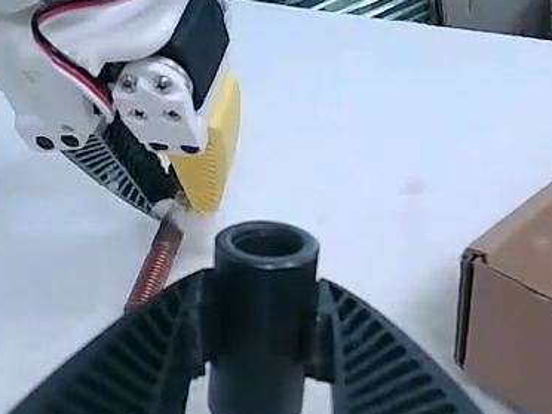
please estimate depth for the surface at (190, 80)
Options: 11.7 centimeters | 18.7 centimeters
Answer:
18.7 centimeters
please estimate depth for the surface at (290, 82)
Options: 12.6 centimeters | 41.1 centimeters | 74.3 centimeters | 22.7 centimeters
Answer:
41.1 centimeters
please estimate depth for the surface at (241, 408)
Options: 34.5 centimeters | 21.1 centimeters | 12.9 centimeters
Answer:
12.9 centimeters
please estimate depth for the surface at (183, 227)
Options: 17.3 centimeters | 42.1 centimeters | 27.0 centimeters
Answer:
27.0 centimeters
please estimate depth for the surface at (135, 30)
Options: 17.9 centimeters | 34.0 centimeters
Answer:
17.9 centimeters
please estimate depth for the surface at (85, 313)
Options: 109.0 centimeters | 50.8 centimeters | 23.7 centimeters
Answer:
23.7 centimeters
